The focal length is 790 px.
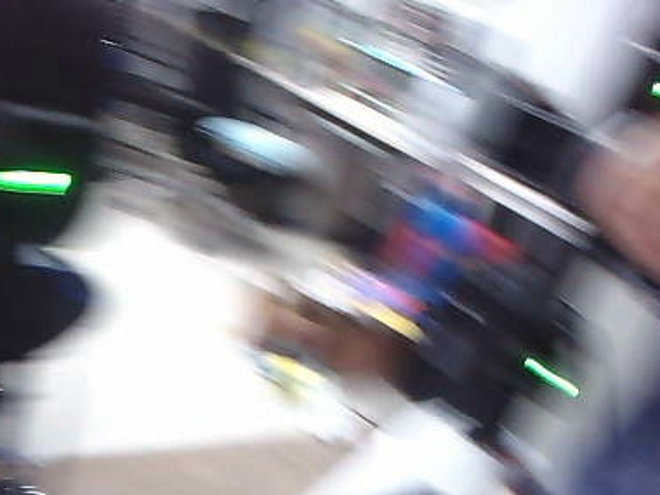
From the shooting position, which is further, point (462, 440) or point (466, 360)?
point (466, 360)

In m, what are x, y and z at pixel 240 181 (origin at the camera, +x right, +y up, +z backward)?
(-0.401, 0.296, -3.519)

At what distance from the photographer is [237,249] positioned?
364.6cm

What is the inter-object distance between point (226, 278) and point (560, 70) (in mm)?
1681

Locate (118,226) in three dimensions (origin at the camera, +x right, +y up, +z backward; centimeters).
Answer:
(-92.2, 9.2, -339.2)

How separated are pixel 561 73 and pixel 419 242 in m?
0.945

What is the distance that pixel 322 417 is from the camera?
246.6 cm

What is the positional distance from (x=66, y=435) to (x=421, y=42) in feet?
8.664

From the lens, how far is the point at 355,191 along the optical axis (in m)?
3.862

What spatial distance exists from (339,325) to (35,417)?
3.635ft

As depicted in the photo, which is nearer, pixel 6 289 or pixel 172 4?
pixel 6 289

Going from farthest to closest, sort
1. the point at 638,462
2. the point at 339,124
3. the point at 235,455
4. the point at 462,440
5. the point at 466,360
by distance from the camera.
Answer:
the point at 339,124 > the point at 466,360 > the point at 235,455 > the point at 462,440 > the point at 638,462

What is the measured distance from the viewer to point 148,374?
235.0 centimetres

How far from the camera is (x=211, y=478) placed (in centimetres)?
200.2

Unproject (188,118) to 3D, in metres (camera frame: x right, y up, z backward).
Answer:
(-0.700, 0.636, -3.884)

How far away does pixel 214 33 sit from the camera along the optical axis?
4.210 m

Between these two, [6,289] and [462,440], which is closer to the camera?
[6,289]

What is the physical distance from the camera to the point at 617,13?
3.376 meters

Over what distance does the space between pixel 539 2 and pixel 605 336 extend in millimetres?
1830

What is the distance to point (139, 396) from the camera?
2221 millimetres

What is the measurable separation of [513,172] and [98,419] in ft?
6.564

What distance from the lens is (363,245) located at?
150.71 inches

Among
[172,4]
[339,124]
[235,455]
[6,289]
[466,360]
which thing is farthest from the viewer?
[172,4]
